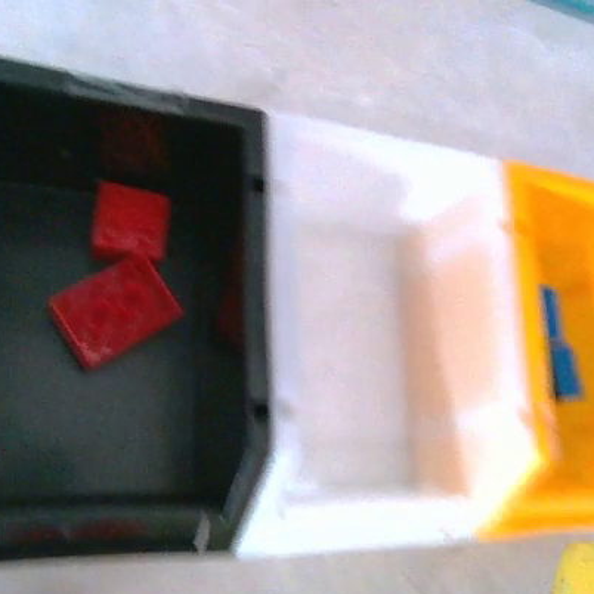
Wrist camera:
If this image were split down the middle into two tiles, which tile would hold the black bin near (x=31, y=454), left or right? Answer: left
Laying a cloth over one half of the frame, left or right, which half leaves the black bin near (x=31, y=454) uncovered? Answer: right
